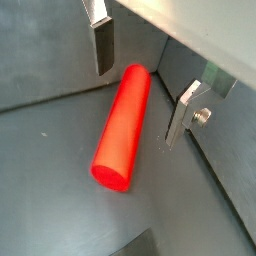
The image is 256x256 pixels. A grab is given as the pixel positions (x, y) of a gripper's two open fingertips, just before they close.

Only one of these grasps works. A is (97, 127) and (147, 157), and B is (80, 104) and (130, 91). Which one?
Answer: A

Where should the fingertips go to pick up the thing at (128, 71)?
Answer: [[105, 115], [148, 130]]

